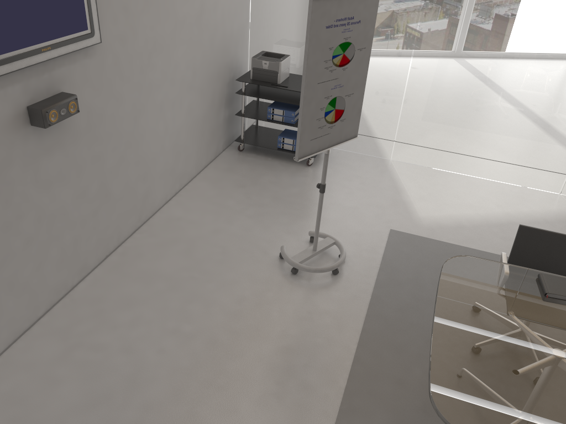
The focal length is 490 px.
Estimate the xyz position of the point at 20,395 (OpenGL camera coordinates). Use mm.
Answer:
(-1528, -1069, -2850)

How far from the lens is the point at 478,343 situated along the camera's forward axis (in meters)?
2.46

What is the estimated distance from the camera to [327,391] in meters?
3.02

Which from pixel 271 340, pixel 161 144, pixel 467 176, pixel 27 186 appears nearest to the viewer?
pixel 27 186

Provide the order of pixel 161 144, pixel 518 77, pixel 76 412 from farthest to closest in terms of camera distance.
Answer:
1. pixel 518 77
2. pixel 161 144
3. pixel 76 412

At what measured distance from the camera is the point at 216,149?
18.3 feet

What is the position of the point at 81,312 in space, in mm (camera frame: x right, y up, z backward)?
(-1412, -707, -3435)

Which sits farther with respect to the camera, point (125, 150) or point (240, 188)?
point (240, 188)

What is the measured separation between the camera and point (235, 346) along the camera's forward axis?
10.7ft

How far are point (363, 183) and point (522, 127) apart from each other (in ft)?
5.81

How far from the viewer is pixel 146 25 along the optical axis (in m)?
3.76

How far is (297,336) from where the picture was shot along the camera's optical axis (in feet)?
11.1

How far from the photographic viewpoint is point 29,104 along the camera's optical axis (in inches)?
112

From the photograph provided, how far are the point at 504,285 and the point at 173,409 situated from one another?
2.05m

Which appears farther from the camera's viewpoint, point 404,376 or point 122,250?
point 122,250

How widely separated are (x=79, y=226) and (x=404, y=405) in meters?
2.52

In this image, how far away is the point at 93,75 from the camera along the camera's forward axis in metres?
3.32

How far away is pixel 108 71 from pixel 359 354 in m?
2.62

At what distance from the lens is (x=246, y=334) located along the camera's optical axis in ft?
11.1

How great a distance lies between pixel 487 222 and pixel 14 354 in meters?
4.17

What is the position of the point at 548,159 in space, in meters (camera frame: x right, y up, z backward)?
(2.86, 0.57, -5.28)

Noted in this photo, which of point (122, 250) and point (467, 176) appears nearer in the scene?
point (122, 250)

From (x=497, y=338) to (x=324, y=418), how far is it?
3.56 feet
